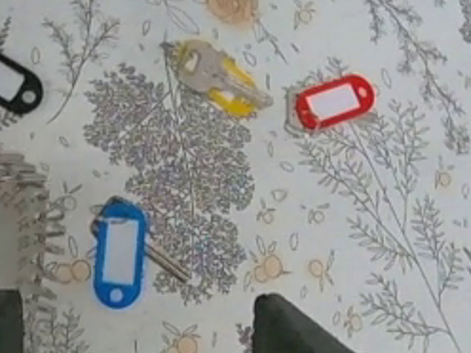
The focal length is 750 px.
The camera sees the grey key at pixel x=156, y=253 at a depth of three hundred forty-nine millimetres.
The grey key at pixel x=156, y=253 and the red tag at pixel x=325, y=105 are one hundred twenty-four millimetres apart.
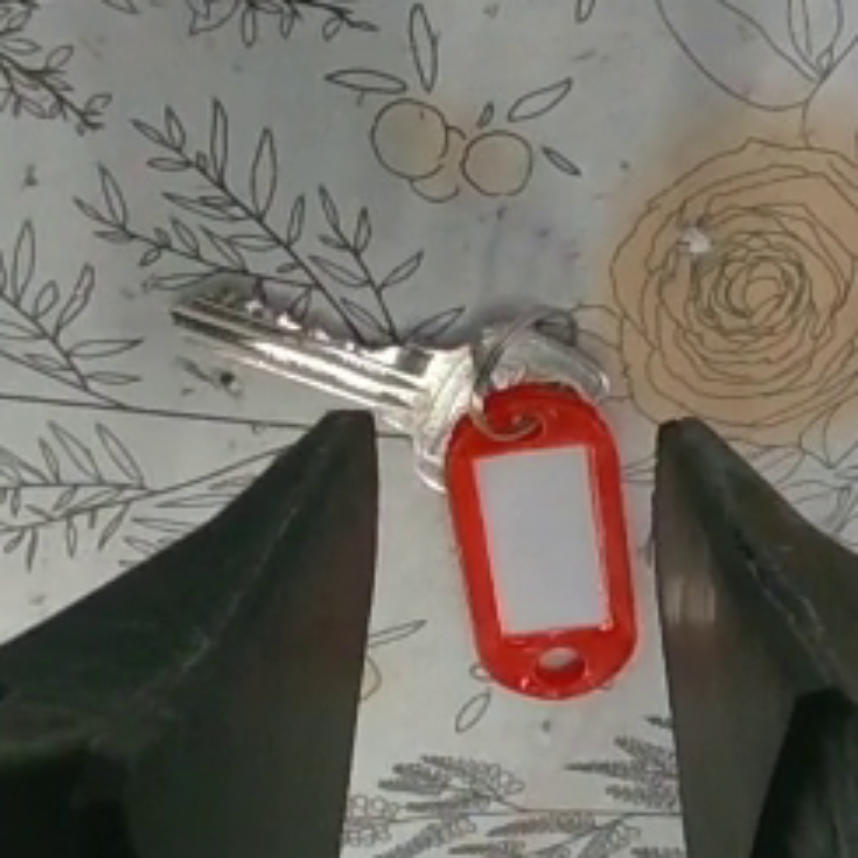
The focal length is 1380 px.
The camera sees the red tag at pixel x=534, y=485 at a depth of one hundred seventy-four millimetres.
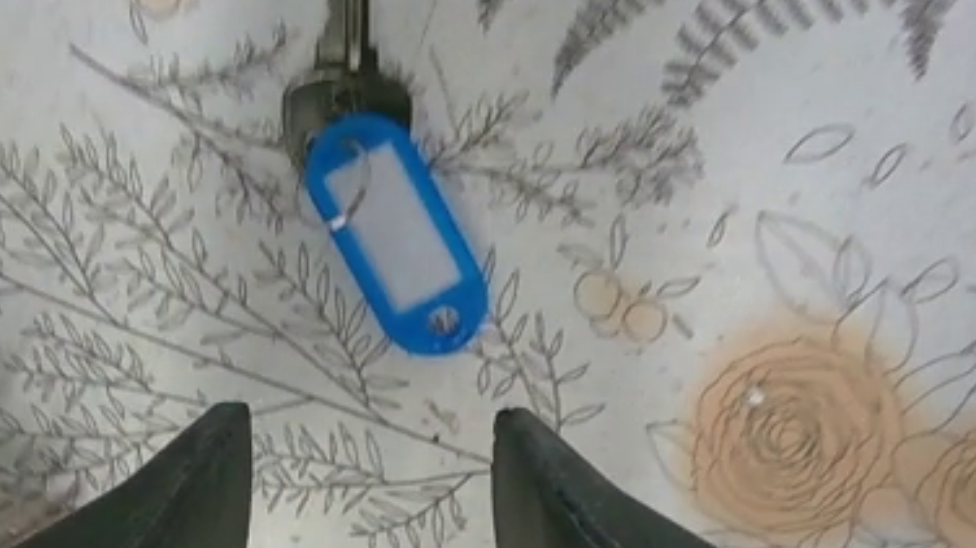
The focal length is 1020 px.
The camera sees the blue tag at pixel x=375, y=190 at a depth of one hundred ninety-four millimetres.
